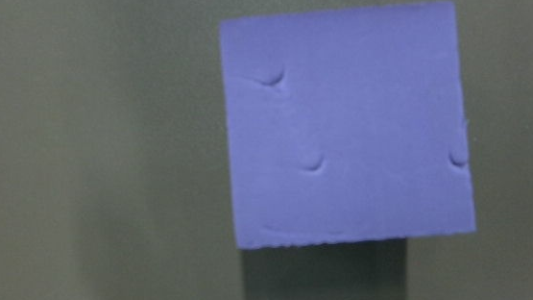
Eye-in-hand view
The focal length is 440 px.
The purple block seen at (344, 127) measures 6.0 cm across.
